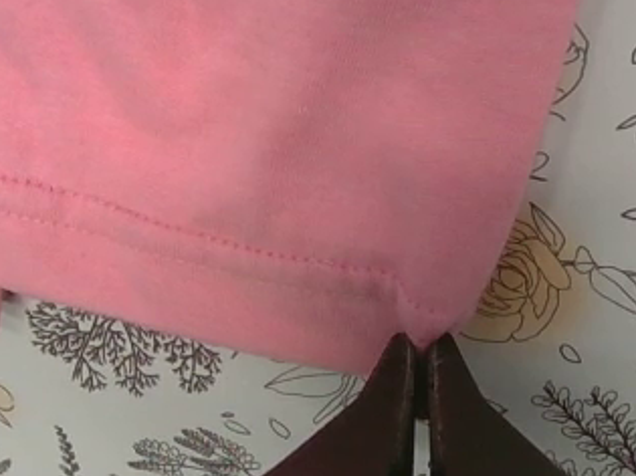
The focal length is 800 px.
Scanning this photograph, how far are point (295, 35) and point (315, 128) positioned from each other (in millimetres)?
16

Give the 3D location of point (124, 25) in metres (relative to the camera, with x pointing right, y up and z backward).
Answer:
(-0.033, 0.036, -0.142)

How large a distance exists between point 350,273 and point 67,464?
0.325 ft

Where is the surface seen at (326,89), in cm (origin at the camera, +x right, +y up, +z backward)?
(0.2, 2.4, -13.2)

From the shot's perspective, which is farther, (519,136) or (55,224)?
(55,224)

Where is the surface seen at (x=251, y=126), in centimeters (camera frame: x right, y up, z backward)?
(-1.1, 1.9, -13.9)

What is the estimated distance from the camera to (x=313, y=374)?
0.537 feet

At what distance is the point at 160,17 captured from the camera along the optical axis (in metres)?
0.139

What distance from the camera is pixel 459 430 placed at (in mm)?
95

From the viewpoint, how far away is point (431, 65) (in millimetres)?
126

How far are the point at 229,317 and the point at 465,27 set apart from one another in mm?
71

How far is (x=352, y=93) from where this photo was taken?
13.2 cm

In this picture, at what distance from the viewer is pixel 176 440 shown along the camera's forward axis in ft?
0.606

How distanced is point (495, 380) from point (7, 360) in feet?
0.374

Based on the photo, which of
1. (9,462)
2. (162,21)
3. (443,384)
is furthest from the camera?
(9,462)

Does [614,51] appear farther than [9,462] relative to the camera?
No

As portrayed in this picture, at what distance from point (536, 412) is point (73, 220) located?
9.5 cm

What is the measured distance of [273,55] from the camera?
0.133 meters

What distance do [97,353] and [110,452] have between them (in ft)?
0.090

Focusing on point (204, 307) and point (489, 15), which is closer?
point (489, 15)

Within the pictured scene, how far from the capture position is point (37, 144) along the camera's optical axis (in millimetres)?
155

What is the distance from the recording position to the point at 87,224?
0.514ft

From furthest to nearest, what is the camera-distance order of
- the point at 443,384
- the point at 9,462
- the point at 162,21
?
the point at 9,462, the point at 162,21, the point at 443,384
